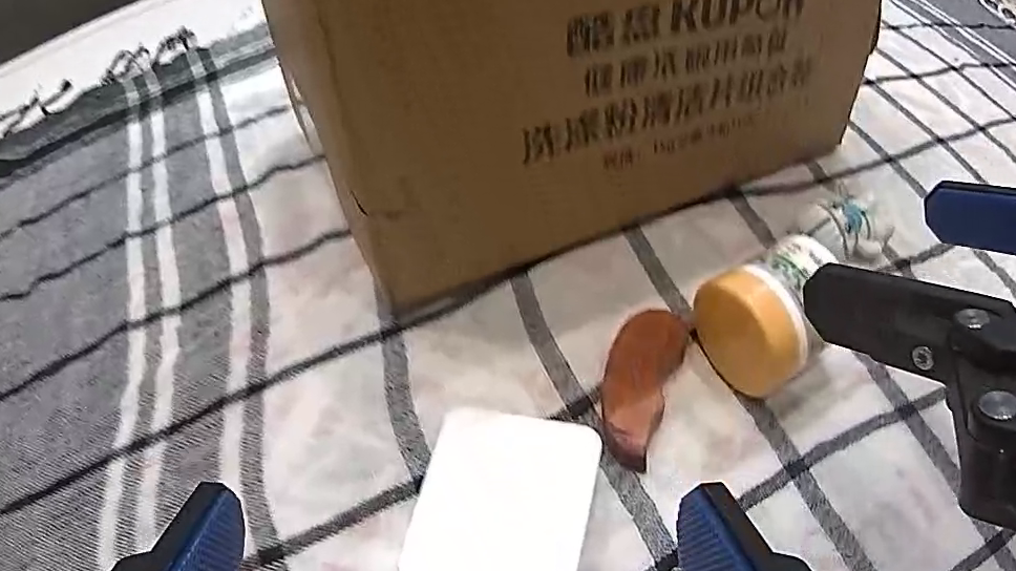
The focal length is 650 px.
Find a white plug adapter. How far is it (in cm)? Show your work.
Pixel: (504, 525)
Edge pixels: (410, 516), (581, 558)
Size in pixels = √((581 - 410)² + (558 - 516)²) = 176 px
Physical size ≈ 4.4 cm
Depth = focal length × physical size / size in pixels = 650 × 4.4 / 176 = 16.3 cm
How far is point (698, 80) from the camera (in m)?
0.199
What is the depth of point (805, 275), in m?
0.175
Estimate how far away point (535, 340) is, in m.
0.219
